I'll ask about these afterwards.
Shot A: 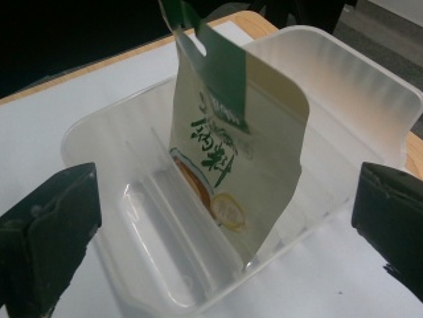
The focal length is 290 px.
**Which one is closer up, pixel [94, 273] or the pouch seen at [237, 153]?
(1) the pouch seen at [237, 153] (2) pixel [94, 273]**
1

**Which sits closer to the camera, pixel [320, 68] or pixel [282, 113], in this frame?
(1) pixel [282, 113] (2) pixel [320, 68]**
1

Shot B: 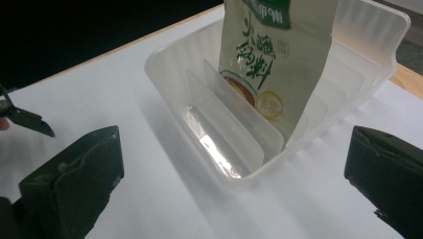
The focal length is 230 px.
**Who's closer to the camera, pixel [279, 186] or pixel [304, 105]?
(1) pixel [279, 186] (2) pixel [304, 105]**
2

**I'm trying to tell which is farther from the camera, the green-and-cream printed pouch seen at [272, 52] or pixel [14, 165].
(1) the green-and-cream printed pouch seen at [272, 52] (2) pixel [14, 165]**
2

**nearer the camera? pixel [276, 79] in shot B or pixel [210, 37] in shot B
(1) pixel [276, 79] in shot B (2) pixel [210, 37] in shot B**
1

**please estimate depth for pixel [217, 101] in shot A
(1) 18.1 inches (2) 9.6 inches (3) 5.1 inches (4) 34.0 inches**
3

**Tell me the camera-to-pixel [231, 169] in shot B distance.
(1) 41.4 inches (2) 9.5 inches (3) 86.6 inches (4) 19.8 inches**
2

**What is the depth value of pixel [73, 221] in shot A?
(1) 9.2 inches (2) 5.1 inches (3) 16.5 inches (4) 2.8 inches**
4

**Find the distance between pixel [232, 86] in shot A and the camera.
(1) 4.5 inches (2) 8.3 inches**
1

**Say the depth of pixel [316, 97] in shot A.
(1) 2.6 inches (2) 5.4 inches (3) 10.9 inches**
3

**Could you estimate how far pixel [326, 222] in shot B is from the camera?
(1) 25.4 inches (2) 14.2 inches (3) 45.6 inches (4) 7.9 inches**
4

